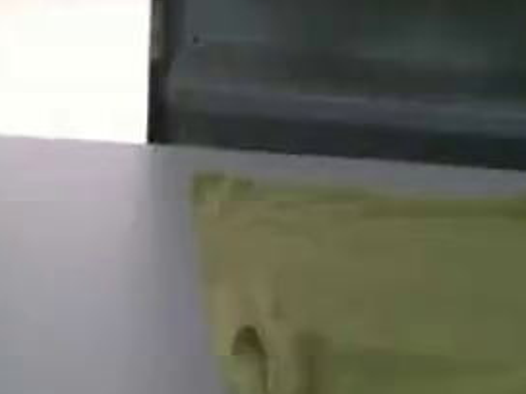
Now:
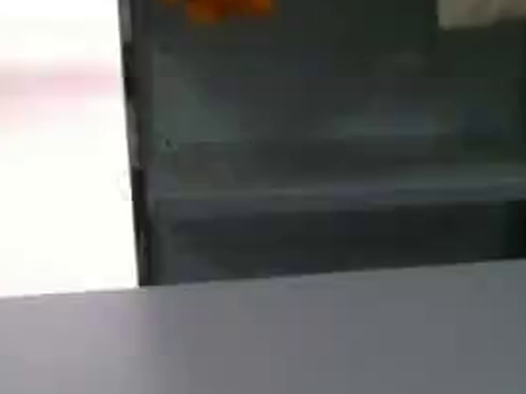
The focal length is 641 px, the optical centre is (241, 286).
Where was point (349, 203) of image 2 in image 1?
[378, 121]
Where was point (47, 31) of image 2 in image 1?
out of view
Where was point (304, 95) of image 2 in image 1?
[346, 7]
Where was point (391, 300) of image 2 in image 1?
[416, 189]
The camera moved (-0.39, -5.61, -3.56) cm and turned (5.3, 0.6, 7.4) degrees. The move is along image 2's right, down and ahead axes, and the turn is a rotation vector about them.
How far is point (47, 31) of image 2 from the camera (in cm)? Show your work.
Same point in image 1: out of view, so can't triangulate
Depth by eye ≈ 145.4 cm
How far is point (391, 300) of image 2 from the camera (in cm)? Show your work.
Same point in image 1: (416, 189)
Lens distortion: small
With the camera's turn undone = (416, 189) rotated by (-5.3, -0.6, -7.4) degrees = (397, 228)
Shift in y = 228 − 300 = -72 px
Pixels from centre = 228 − 286 = -58 px
Depth = (focal length × move down − pixels from centre × move ahead) / shift = (641 × (-5.61) − (-58) × (-3.56)) / (-72) = (-3596.01 − 206.48) / (-72) = -3802.49 / (-72) = 52.8 cm
